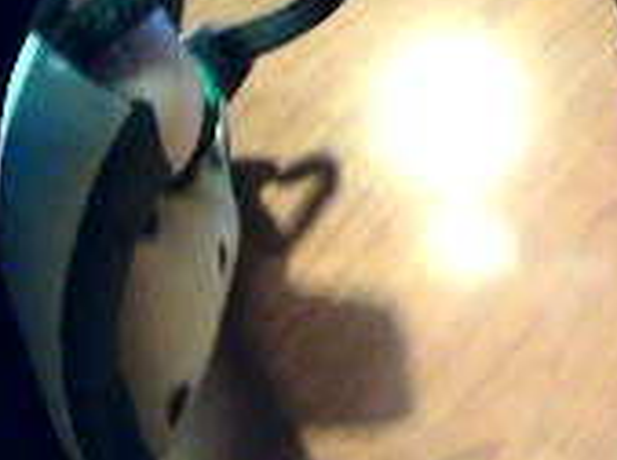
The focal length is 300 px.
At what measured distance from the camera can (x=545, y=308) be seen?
0.223 feet

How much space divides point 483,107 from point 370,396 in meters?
0.093

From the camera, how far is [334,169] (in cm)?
8.1

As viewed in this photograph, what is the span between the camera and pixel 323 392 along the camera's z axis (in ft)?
0.285

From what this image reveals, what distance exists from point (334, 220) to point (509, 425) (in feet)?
0.290

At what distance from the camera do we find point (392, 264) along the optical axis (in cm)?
7.9

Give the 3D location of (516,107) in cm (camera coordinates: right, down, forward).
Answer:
(5.8, -3.6, 6.6)

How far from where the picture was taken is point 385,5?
0.076 meters

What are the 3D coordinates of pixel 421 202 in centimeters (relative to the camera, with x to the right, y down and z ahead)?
(3.0, -0.7, 7.6)

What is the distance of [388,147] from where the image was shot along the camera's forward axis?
0.253 ft

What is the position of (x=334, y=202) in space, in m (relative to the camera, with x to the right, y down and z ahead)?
(0.007, -0.007, 0.082)

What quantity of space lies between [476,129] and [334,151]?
0.134 ft

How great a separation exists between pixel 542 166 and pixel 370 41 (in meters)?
0.065

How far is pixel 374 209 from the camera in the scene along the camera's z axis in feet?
0.259

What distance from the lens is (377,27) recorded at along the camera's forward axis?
76 millimetres

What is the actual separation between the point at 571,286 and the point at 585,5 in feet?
0.369

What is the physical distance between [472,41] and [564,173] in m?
0.052

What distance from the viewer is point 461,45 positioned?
0.229ft
